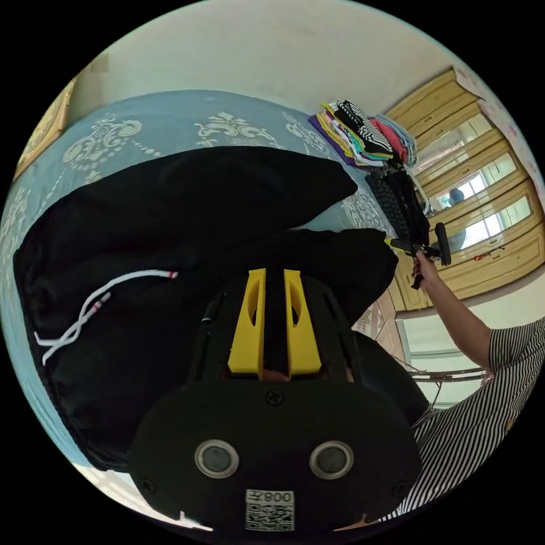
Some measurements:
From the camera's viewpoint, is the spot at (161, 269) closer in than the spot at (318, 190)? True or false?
true

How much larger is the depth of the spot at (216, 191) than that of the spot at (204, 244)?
32mm

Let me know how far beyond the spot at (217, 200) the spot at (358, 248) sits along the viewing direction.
109mm

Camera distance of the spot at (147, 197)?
161mm

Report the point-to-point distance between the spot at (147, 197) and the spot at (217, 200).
104mm

